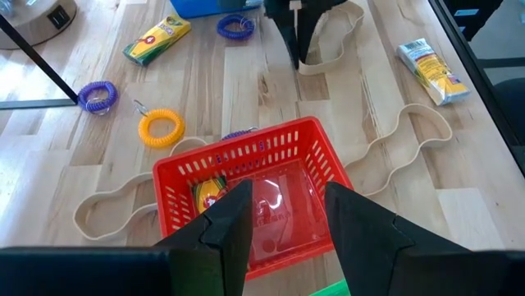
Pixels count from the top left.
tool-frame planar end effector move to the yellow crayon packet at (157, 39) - 158 mm to the left / 75 mm up
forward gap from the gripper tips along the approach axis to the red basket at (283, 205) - 132 mm
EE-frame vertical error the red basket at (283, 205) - 86 mm down
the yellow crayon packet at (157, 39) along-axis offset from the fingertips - 297 mm
